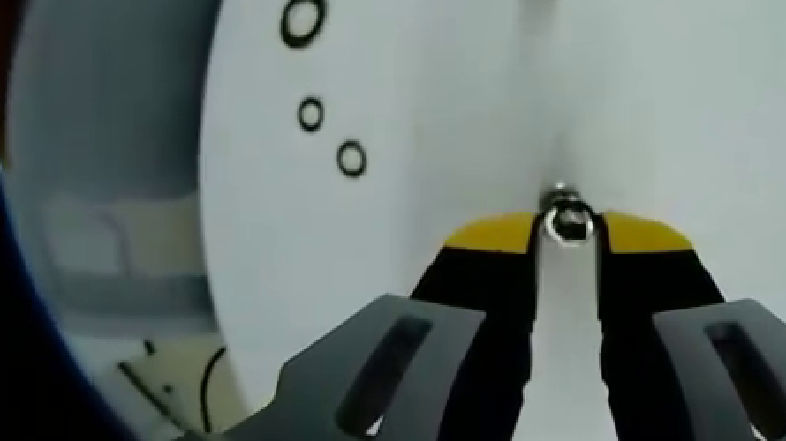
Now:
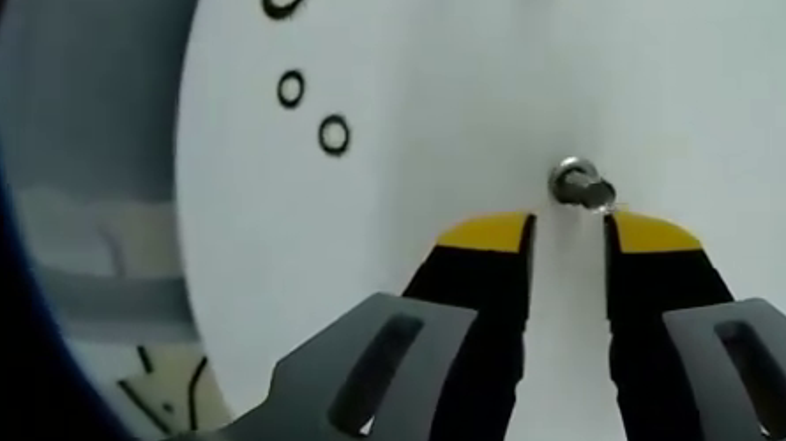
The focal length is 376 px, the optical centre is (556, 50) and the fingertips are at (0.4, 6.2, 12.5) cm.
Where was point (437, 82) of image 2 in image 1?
[444, 113]
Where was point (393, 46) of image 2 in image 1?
[404, 80]
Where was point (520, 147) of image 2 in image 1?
[519, 169]
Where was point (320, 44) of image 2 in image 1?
[337, 73]
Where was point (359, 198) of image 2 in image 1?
[372, 214]
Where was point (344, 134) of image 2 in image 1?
[361, 158]
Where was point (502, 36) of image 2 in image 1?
[504, 73]
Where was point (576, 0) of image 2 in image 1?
[574, 42]
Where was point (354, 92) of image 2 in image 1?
[369, 118]
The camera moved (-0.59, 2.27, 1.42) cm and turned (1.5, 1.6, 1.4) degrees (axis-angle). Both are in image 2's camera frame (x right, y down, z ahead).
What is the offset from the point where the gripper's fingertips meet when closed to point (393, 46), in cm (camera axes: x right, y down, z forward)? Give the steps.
In image 1: (404, 80)
Lens distortion: small
With the camera's turn undone = (404, 80) rotated by (-1.5, -1.6, -1.4) degrees = (392, 94)
Disparity in y = 94 − 46 = 48 px
Pixels from centre = 94 − 50 = 44 px
Depth = (focal length × move down − pixels from centre × move ahead) ÷ disparity = (376 × 2.27 − 44 × 1.42) ÷ 48 = (853.52 − 62.48) ÷ 48 = 791.04 ÷ 48 = 16.5 cm
Right of the camera ≈ -7.7 cm
Down from the camera ≈ -0.2 cm
From the fingertips = (right, down, depth) − fingertips = (-7.7, -0.2, 16.5) − (0.4, 6.2, 12.5) = (-8.1, -6.4, 4.0) cm
Between the fingers? no
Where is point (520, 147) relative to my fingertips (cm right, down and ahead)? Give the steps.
In image 1: (519, 169)
Lens distortion: too large to triangulate
Depth by eye ≈ 14.8 cm
Right of the camera = (x − centre x) × depth ÷ focal length = (520 − 556) × 14.8 ÷ 376 = -1.4 cm
Down from the camera = (y − centre y) × depth ÷ focal length = (147 − 50) × 14.8 ÷ 376 = 3.8 cm
From the fingertips = (right, down, depth) − fingertips = (-1.4, 3.8, 14.8) − (0.4, 6.2, 12.5) = (-1.8, -2.4, 2.3) cm
Between the fingers? no
